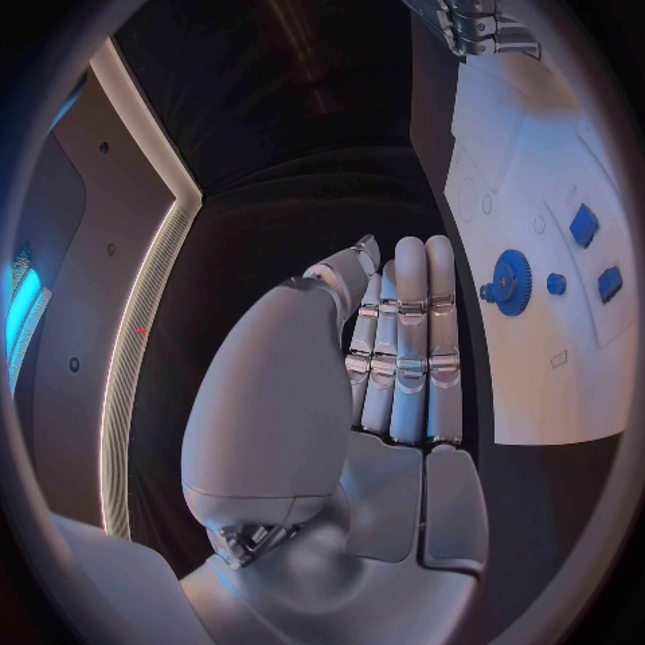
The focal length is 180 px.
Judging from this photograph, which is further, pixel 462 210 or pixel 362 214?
pixel 362 214

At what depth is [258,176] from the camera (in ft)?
3.509

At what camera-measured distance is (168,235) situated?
3.519ft

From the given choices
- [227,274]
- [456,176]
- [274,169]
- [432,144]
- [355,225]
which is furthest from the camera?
[274,169]

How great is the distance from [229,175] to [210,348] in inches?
49.18

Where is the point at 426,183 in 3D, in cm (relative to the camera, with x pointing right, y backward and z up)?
(41.6, -59.6, 45.9)

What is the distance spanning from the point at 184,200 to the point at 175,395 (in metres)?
1.391

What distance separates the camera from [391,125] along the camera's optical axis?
69.5 cm

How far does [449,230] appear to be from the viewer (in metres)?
0.314

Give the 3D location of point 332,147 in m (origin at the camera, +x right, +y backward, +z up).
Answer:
(0.042, -0.878, 0.825)

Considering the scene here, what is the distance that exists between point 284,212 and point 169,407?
959 millimetres

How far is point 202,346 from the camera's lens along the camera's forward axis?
704mm

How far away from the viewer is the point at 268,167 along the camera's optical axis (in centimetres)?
108.2

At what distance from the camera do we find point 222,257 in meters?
0.864

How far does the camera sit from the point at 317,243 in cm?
66.2

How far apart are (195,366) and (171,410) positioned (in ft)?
0.831

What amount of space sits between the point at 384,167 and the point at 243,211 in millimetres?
810

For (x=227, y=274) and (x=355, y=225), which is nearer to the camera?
(x=355, y=225)

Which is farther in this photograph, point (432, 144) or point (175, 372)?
point (175, 372)

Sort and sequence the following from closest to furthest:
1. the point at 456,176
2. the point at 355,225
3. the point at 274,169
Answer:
the point at 456,176 < the point at 355,225 < the point at 274,169

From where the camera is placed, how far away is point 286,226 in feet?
2.493

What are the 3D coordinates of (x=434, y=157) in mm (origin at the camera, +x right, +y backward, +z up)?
(263, -321, 318)

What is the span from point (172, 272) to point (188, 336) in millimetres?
681
